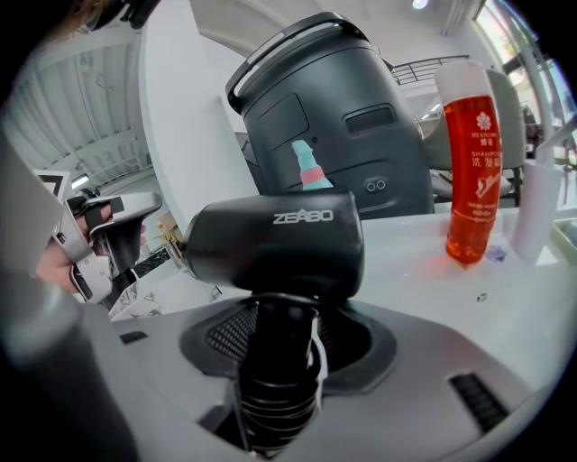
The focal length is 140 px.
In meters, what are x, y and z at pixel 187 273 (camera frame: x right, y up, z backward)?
(-0.329, -0.145, -0.376)

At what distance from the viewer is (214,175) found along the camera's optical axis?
0.32m

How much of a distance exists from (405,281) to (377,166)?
0.855ft

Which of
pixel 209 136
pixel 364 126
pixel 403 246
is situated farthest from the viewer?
pixel 209 136

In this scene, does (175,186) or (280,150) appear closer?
(175,186)

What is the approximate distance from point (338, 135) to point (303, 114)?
0.360 feet

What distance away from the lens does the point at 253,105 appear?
34.1 centimetres

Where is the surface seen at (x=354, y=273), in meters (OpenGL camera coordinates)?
(0.035, -0.023, -0.066)

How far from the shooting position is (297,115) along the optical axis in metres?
0.30

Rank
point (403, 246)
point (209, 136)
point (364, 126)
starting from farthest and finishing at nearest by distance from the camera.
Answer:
point (209, 136)
point (364, 126)
point (403, 246)

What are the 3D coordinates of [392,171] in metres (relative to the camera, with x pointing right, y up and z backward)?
(0.244, 0.135, -0.259)

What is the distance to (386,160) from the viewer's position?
25.5 centimetres

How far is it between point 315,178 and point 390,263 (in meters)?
0.16

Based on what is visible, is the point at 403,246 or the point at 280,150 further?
the point at 280,150

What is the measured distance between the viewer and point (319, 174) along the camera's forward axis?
16.5cm

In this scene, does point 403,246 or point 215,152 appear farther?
point 215,152

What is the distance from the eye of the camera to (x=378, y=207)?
309 millimetres

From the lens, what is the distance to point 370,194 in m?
0.31

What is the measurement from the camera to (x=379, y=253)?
0.18 metres

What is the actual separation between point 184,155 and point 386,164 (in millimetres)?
481

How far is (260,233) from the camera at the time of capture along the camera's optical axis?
74 millimetres

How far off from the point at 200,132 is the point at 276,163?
0.783 ft

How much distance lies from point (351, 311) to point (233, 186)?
389mm
